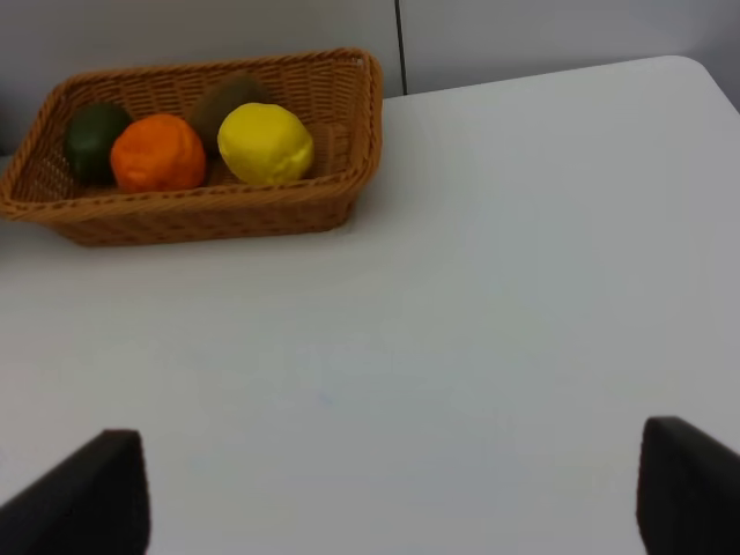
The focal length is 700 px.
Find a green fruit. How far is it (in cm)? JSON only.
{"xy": [98, 124], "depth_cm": 60.8}
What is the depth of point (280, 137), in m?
0.55
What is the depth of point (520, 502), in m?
0.40
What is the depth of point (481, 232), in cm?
54.5
